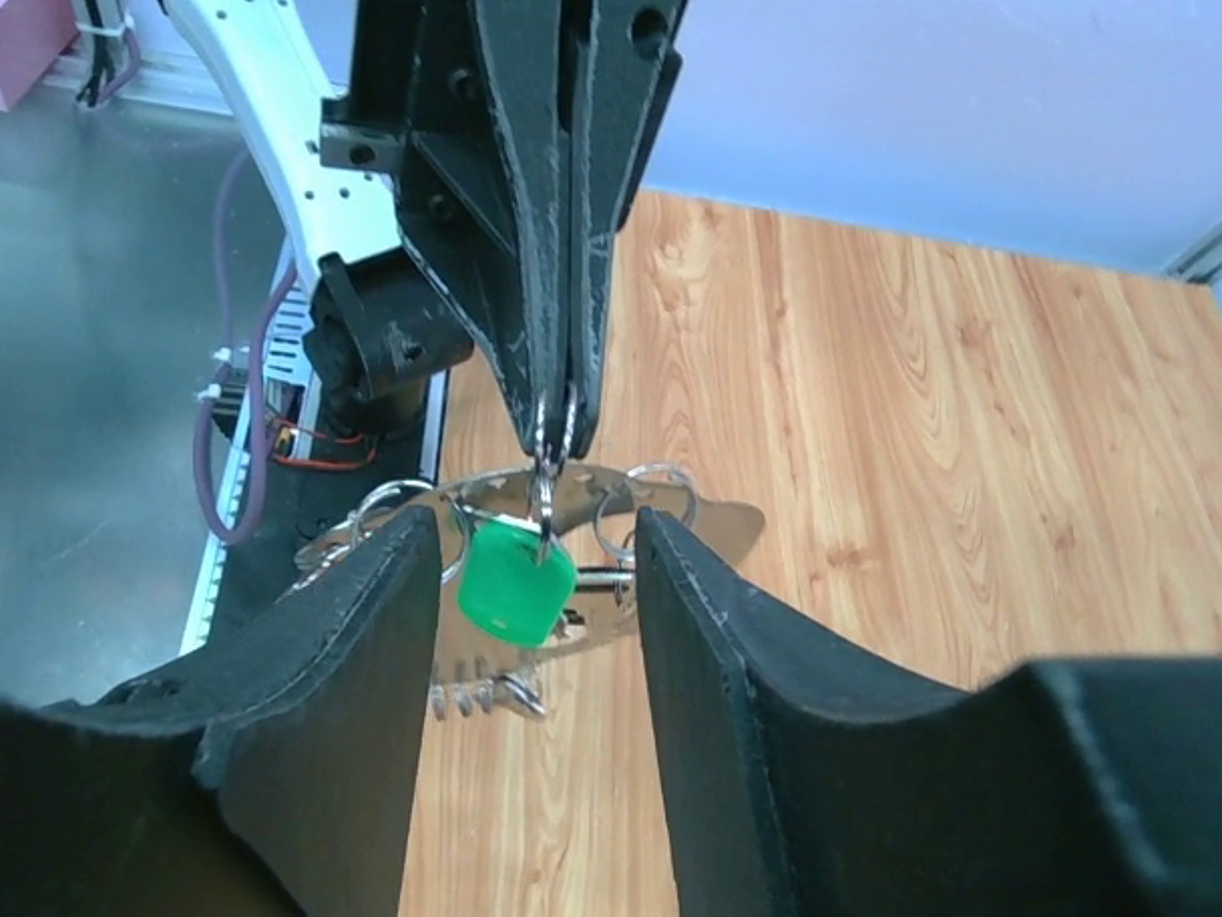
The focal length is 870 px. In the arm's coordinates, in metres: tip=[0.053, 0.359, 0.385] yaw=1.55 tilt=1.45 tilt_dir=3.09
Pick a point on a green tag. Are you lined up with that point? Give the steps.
Green tag: pixel (513, 594)
Where the gripper would land if it went straight down: (502, 551)
Error right in the image: about 0.003 m
Error up in the image: about -0.006 m
Image right, in the arm's axes = (cos(yaw), sin(yaw)) = (cos(1.55), sin(1.55)) = (0.021, 1.000)
Image up, in the arm's axes = (-sin(yaw), cos(yaw)) = (-1.000, 0.021)
Move = error right * image right + error up * image up = 0.003 * (0.021, 1.000) + (-0.006) * (-1.000, 0.021) = (0.006, 0.003) m
New position = tip + move = (0.053, 0.359) + (0.006, 0.003) = (0.059, 0.362) m
Length of the move = sqrt(0.006^2 + 0.003^2) = 0.007 m
Lined up (within 0.02 m)? 0.007 < 0.02, so yes
